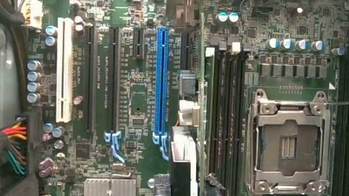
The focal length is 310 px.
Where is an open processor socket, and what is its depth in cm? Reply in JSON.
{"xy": [287, 144], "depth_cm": 27.6}
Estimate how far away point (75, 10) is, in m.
0.263
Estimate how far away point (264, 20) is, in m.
0.271
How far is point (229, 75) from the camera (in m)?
0.269
